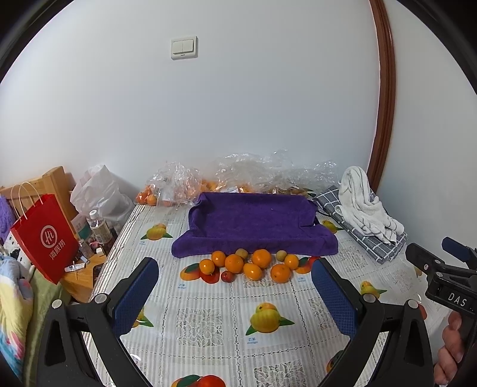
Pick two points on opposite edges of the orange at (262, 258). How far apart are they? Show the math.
True size ~ 4.1 cm
Edge pixels: (253, 252), (270, 263)
Size in the image = sqrt((270 - 253)**2 + (263 - 252)**2) = 20 px
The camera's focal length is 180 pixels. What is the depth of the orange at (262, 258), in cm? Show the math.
Depth = focal length * true size / size in the image = 180 * 4.1 / 20 = 36.9 cm
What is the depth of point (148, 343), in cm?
21.5
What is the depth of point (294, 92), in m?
0.515
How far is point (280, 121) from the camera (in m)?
0.572
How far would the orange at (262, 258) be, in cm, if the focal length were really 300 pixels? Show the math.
Depth = focal length * true size / size in the image = 300 * 4.1 / 20 = 61.5 cm
